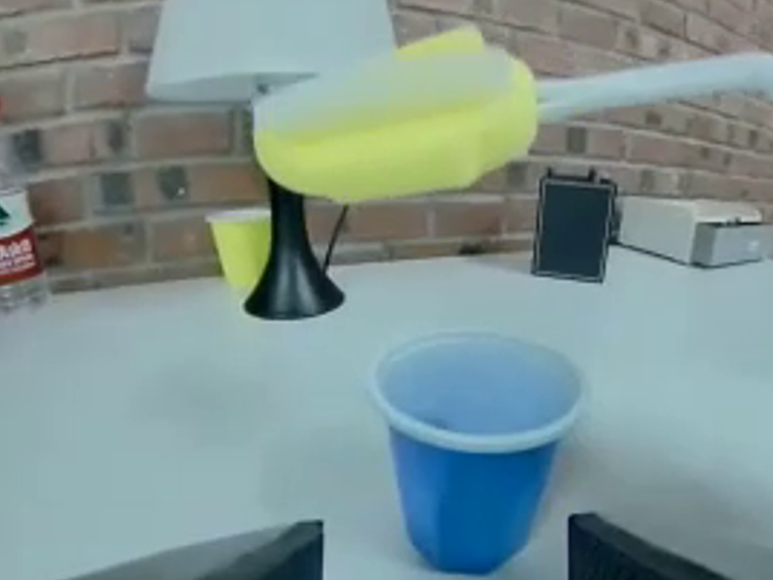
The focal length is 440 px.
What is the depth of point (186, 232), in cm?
47.2
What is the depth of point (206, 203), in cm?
47.2
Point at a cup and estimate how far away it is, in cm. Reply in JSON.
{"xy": [477, 442], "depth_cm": 12.0}
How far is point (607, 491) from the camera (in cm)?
19.7
